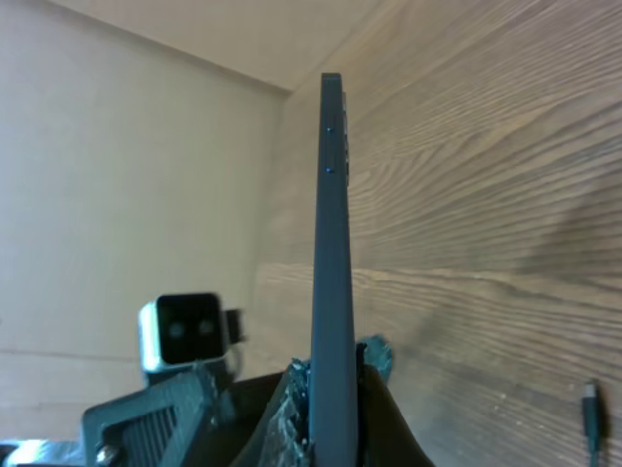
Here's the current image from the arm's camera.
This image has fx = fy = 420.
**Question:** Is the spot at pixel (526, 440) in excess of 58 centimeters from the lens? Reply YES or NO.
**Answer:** NO

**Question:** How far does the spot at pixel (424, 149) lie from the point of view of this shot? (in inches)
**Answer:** 16.5 inches

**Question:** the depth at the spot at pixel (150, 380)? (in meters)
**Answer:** 0.247 meters

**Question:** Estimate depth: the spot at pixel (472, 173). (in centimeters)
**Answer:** 34.7 centimeters

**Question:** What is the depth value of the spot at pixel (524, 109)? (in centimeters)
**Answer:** 30.6 centimeters

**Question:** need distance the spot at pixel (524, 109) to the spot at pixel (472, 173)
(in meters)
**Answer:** 0.064 meters

